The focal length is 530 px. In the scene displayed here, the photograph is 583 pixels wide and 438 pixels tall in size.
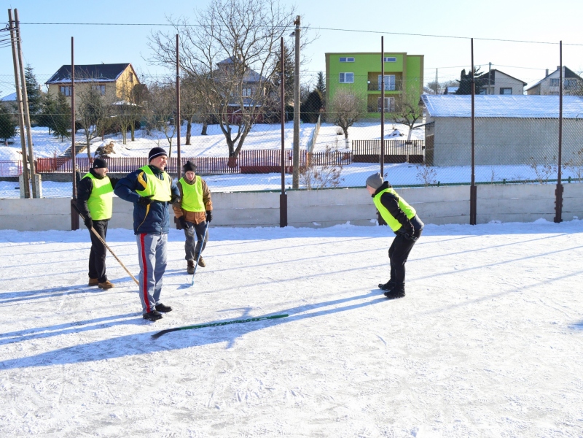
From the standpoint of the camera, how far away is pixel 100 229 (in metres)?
6.64

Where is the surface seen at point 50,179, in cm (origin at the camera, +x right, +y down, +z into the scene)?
(-948, -154, 2083)

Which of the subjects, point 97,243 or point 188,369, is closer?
point 188,369

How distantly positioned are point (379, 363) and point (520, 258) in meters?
4.99

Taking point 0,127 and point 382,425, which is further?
point 0,127

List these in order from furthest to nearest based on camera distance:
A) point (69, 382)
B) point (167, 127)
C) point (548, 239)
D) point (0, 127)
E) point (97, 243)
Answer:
point (167, 127) > point (0, 127) > point (548, 239) > point (97, 243) > point (69, 382)

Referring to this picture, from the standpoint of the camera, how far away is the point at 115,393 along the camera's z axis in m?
3.64

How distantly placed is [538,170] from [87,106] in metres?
23.3

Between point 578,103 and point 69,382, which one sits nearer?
point 69,382

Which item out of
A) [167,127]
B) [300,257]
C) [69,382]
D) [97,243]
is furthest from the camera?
[167,127]

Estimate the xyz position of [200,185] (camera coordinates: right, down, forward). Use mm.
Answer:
(-1291, -478, 7465)

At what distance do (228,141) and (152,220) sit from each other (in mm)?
17430

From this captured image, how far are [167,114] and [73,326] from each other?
81.9 feet

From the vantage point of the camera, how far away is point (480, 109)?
78.4ft

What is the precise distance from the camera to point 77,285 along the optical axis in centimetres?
669

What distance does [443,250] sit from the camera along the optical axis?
899 cm

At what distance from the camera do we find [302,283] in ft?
22.2

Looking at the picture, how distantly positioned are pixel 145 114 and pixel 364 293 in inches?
1002

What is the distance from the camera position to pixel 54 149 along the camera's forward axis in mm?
30828

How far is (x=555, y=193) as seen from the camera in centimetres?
1225

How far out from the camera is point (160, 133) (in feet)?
109

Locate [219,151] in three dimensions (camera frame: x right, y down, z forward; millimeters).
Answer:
(-3182, -2988, 23453)

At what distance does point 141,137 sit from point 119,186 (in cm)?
3044
